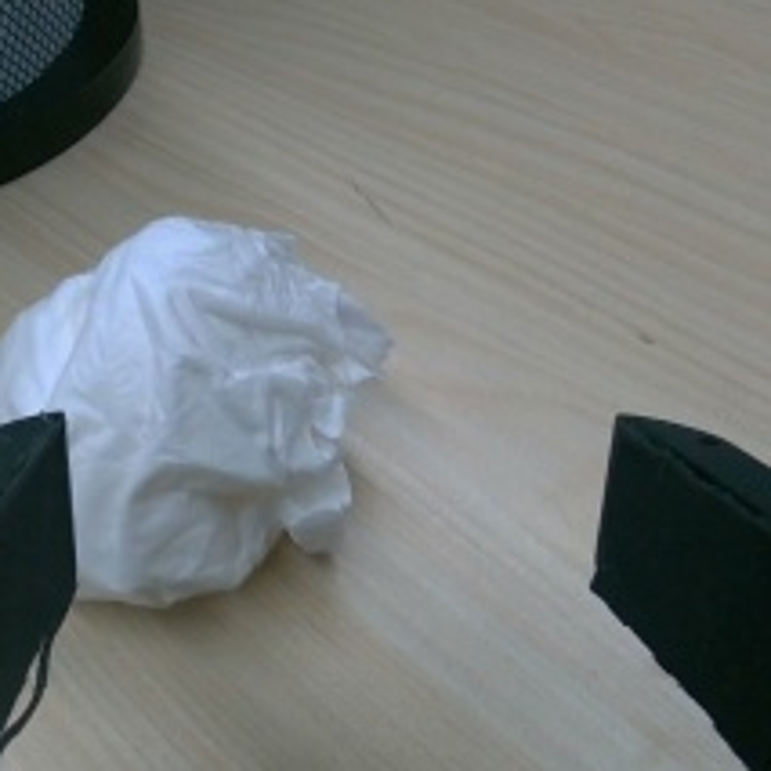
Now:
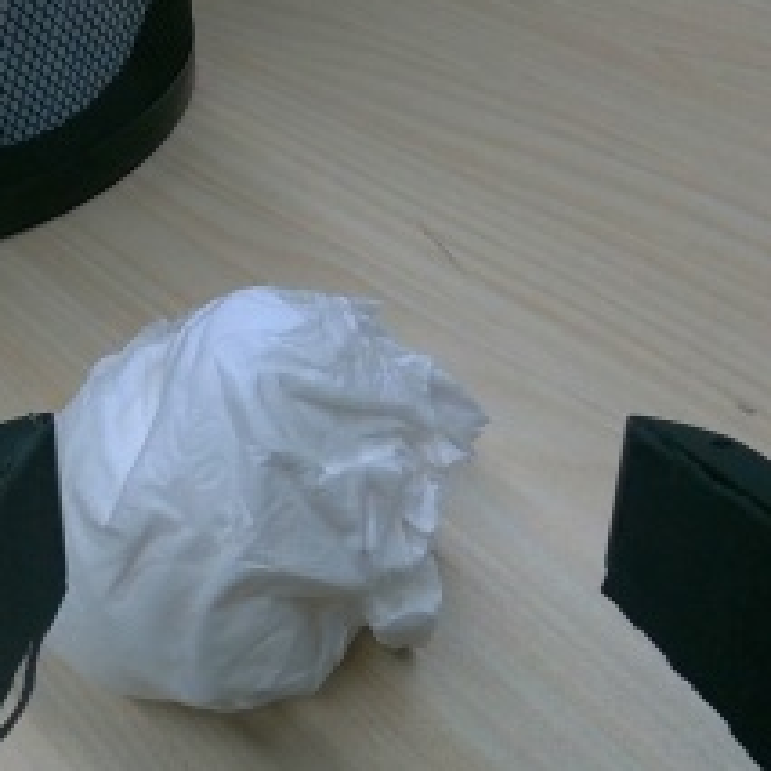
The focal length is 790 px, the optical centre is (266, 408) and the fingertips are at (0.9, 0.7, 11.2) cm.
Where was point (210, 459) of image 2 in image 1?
[127, 365]
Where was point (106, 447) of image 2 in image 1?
[37, 362]
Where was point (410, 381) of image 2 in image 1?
[318, 304]
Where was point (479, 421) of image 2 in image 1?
[386, 344]
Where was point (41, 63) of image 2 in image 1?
out of view
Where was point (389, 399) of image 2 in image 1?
[297, 319]
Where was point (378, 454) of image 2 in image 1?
[287, 366]
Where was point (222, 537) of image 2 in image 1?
[140, 435]
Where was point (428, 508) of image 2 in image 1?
[336, 417]
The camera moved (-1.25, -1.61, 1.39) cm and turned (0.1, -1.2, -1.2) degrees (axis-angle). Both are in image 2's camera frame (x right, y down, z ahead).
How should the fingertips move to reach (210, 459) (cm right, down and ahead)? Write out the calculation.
Same point in image 1: (127, 365)
Lens distortion: small
With the camera's turn undone = (127, 365) rotated by (-0.1, 1.2, 1.2) degrees = (145, 364)
Shift in y = 364 - 459 = -95 px
Pixels from centre = 364 - 408 = -44 px
Depth = (focal length * move down - pixels from centre * move ahead) / shift = (790 * (-1.61) - (-44) * 1.39) / (-95) = (-1271.9 - (-61.16)) / (-95) = -1210.74 / (-95) = 12.7 cm
Right of the camera = (x - centre x) * depth / focal length = (210 - 266) * 12.7 / 790 = -0.9 cm
Down from the camera = (y - centre y) * depth / focal length = (459 - 408) * 12.7 / 790 = 0.8 cm
Offset = (right, down, depth) - fingertips = (-0.9, 0.8, 12.7) - (0.9, 0.7, 11.2) = (-1.8, 0.1, 1.5) cm
Would the fingertips close on that exact spot? maybe
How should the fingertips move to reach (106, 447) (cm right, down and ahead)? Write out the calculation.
Same point in image 1: (37, 362)
Lens distortion: small
With the camera's turn undone = (37, 362) rotated by (-0.1, 1.2, 1.2) degrees = (56, 359)
Shift in y = 359 - 447 = -88 px
Pixels from centre = 359 - 408 = -49 px
Depth = (focal length * move down - pixels from centre * move ahead) / shift = (790 * (-1.61) - (-49) * 1.39) / (-88) = (-1271.9 - (-68.11)) / (-88) = -1203.79 / (-88) = 13.7 cm
Right of the camera = (x - centre x) * depth / focal length = (106 - 266) * 13.7 / 790 = -2.8 cm
Down from the camera = (y - centre y) * depth / focal length = (447 - 408) * 13.7 / 790 = 0.7 cm
Offset = (right, down, depth) - fingertips = (-2.8, 0.7, 13.7) - (0.9, 0.7, 11.2) = (-3.7, 0.0, 2.5) cm
Would the fingertips close on that exact spot? no
